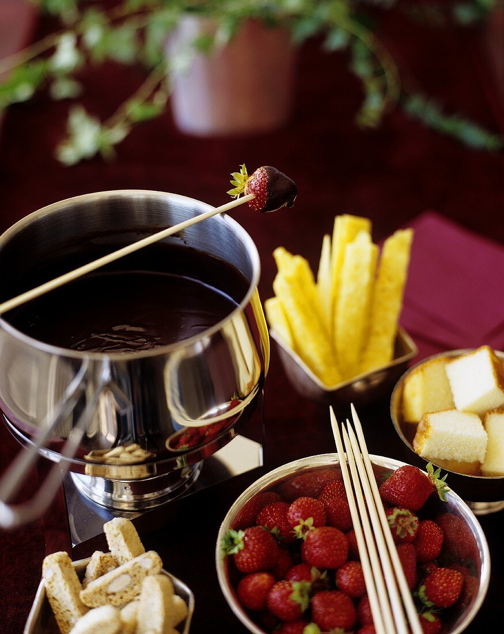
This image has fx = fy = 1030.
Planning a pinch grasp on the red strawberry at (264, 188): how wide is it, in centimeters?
2.6 cm
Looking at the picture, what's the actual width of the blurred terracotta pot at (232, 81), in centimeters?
12.1 cm
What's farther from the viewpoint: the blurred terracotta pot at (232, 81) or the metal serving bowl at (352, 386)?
The blurred terracotta pot
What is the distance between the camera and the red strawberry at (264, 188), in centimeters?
58.9 cm
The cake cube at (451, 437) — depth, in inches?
24.2 in
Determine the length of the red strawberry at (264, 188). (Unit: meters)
0.038 m
